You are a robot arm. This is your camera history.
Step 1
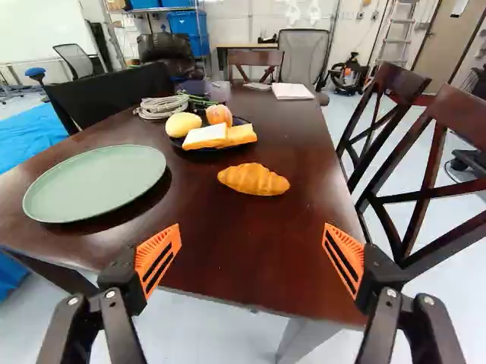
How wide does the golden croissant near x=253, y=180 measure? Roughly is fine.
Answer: 0.06 m.
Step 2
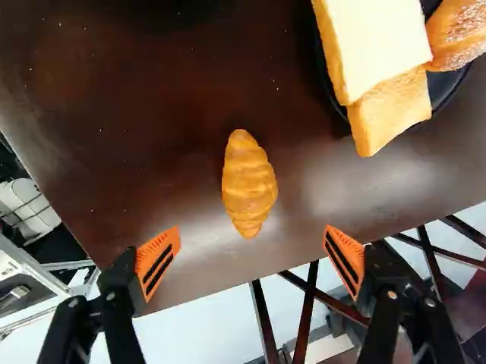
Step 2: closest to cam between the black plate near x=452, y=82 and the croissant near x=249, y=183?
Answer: The croissant.
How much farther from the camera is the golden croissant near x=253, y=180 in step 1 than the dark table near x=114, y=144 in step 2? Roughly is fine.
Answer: 0.15 m.
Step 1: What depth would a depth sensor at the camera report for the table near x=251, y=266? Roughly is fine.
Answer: 0.24 m.
